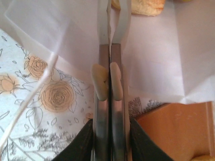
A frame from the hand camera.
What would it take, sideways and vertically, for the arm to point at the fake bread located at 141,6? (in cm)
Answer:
right by 4.8 cm, then up by 8.5 cm
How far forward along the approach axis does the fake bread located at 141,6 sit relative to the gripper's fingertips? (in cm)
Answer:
about 15.8 cm
